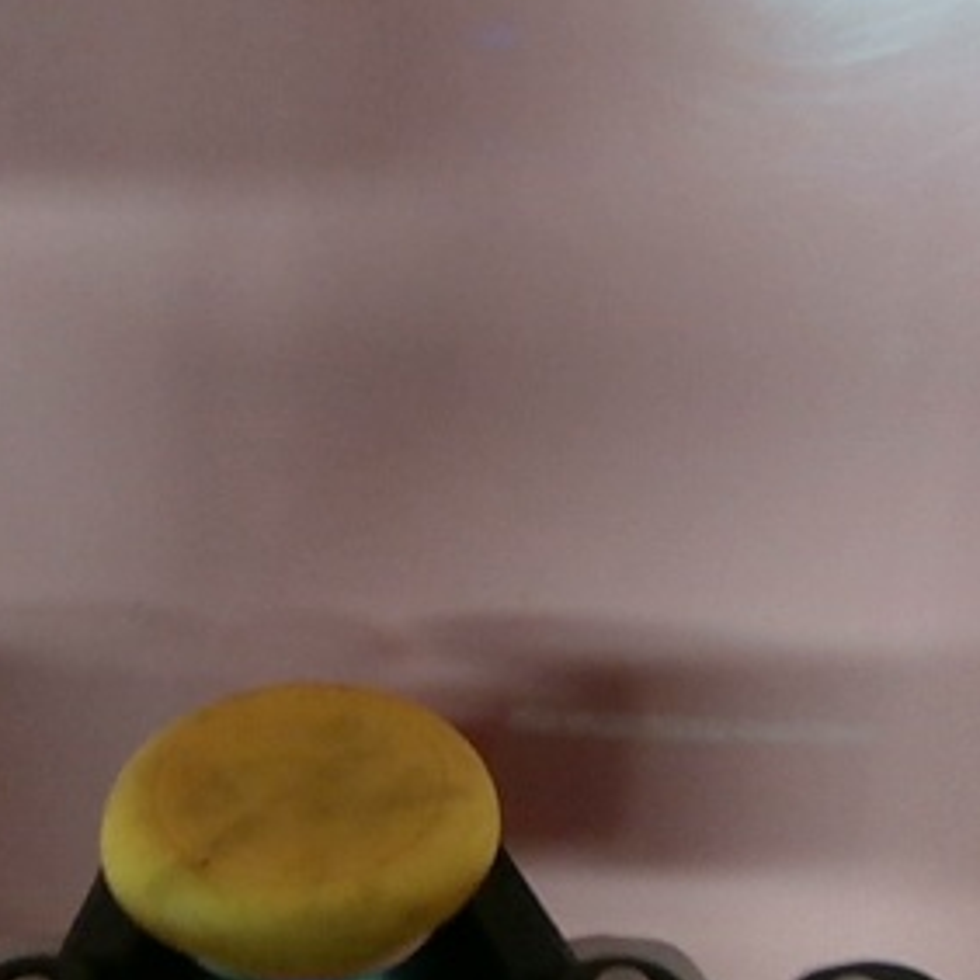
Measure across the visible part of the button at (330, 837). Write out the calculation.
Physical size ≈ 3.9 cm
Edges: (102, 837), (502, 837)
Size in pixels = 502 − 102 = 400 px
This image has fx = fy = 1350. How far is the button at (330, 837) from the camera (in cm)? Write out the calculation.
Distance = focal length × physical size ÷ size in pixels = 1350 × 3.9 ÷ 400 = 13.2 cm
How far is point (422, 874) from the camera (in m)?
0.12
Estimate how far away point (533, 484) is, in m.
0.17
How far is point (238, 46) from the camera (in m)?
0.15
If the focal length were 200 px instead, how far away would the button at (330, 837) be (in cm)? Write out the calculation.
Distance = focal length × physical size ÷ size in pixels = 200 × 3.9 ÷ 400 = 1.9 cm
